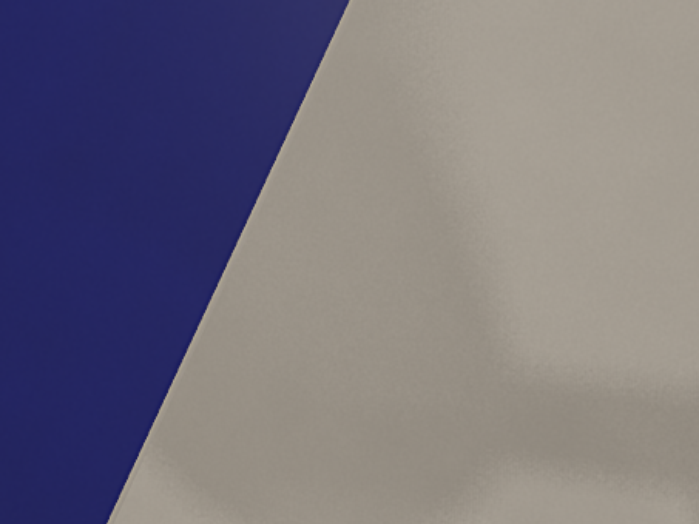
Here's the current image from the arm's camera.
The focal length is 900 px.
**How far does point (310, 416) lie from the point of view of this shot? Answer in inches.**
It's 6.8 inches away.

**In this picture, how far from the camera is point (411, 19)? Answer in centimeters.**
It's roughly 16.5 centimeters from the lens.

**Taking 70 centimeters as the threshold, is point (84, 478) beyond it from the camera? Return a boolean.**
true

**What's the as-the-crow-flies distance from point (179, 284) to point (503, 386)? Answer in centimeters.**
Just about 93.9 centimeters.

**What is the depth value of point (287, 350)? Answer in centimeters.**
Close to 17.4 centimeters.

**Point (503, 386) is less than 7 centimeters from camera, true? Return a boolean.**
false

